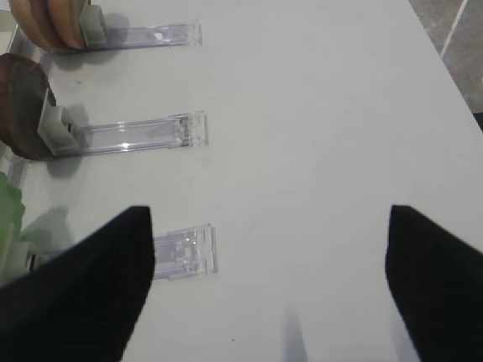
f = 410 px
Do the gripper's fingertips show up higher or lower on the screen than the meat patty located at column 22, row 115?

lower

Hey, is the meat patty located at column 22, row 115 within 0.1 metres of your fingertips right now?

no

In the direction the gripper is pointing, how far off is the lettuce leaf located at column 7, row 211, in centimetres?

approx. 11.8 centimetres

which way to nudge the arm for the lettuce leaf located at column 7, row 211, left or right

left

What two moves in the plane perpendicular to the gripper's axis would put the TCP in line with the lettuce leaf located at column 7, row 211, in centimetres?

16.0 centimetres to the left / 6.1 centimetres down

